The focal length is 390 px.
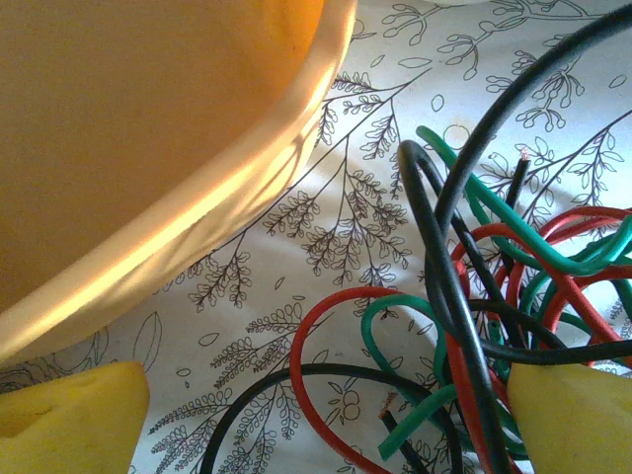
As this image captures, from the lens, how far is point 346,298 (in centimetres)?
12.3

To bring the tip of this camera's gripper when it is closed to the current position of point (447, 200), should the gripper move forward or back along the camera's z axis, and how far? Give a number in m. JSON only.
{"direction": "back", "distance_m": 0.026}

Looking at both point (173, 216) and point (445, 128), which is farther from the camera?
point (445, 128)

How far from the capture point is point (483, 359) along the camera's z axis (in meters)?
0.064

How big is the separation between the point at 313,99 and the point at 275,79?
7.4 centimetres

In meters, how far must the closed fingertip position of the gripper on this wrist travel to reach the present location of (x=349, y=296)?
0.033

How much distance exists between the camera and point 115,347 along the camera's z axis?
0.126 m

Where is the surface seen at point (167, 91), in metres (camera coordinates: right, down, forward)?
(-0.054, -0.052, 0.136)

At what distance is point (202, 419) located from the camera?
12.1 cm

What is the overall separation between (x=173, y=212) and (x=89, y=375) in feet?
0.155

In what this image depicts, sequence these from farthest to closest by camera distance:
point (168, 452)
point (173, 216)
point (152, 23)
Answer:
point (152, 23)
point (168, 452)
point (173, 216)

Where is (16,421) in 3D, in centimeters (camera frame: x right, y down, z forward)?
(-5.8, 3.5, 7.3)

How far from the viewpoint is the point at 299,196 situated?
5.14 inches

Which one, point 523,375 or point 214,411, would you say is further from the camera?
point 214,411

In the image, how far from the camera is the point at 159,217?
0.064 metres

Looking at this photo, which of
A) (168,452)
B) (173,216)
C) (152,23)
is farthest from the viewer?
(152,23)

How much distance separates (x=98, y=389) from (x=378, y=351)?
0.252ft

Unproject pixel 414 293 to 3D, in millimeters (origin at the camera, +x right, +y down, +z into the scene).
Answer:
(30, 18, 123)

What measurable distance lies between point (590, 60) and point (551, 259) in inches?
3.66

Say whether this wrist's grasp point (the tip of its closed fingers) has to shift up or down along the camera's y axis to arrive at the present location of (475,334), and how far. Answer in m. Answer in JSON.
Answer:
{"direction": "up", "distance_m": 0.018}

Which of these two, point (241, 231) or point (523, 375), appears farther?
point (241, 231)

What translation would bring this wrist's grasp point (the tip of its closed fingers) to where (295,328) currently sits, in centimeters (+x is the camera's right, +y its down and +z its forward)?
(-0.9, -0.5, 3.0)

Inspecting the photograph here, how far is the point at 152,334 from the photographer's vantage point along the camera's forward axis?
12.6cm

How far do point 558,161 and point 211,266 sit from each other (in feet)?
0.397

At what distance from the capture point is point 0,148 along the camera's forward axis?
136 millimetres

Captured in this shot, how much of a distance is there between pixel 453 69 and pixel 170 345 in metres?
0.135

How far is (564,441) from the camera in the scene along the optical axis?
7.4cm
